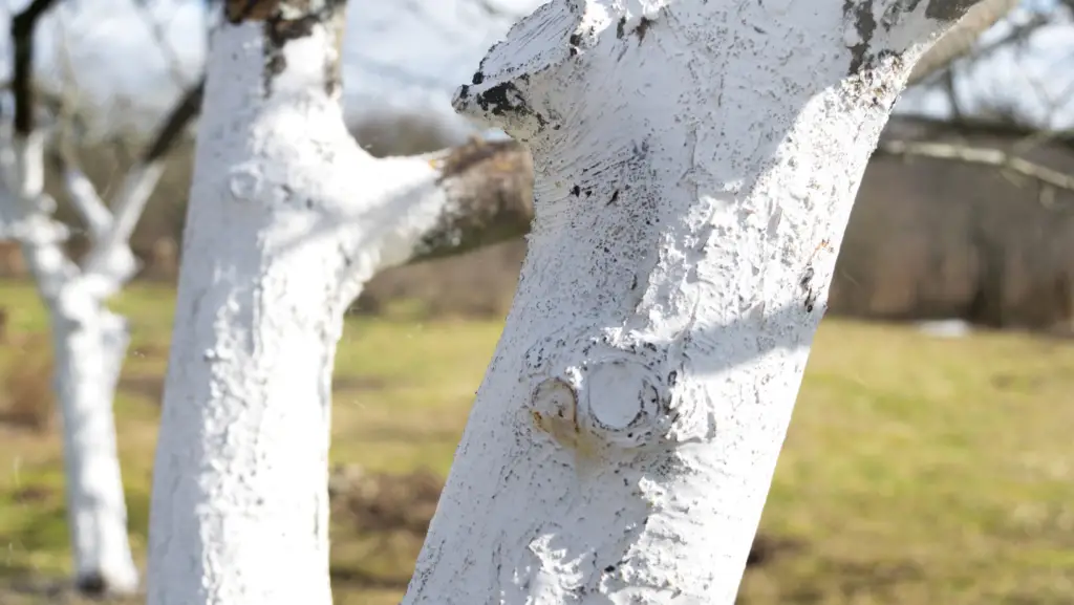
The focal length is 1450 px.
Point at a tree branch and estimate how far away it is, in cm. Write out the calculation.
Pixel: (138, 192)
Edge pixels: (100, 274), (203, 77)
Size in the image = sqrt((203 - 100)^2 + (274 - 77)^2) = 222 px
Real size ≈ 68.1 cm
Distance from the camera = focal length * real size / size in the image = 1450 * 68.1 / 222 = 444.8 cm
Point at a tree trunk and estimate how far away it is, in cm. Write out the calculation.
Pixel: (92, 438)
Edge pixels: (80, 293), (103, 591)
Size in the image = sqrt((103 - 80)^2 + (591 - 293)^2) = 299 px
Real size ≈ 88.5 cm
Distance from the camera = focal length * real size / size in the image = 1450 * 88.5 / 299 = 429.2 cm
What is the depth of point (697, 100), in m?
1.960
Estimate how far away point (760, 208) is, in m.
1.957
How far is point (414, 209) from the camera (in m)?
2.413
